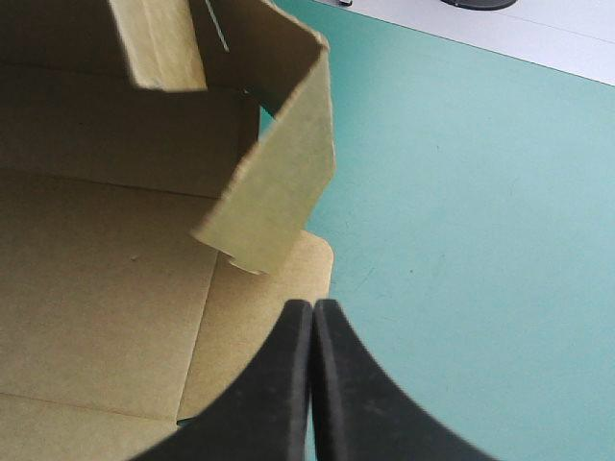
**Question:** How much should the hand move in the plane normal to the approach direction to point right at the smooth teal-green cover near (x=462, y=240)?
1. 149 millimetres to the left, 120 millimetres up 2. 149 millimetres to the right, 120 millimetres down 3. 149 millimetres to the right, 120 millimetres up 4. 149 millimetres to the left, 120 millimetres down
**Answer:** 2

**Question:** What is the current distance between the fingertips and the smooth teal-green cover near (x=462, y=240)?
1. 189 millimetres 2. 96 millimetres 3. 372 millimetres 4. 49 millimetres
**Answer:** 3

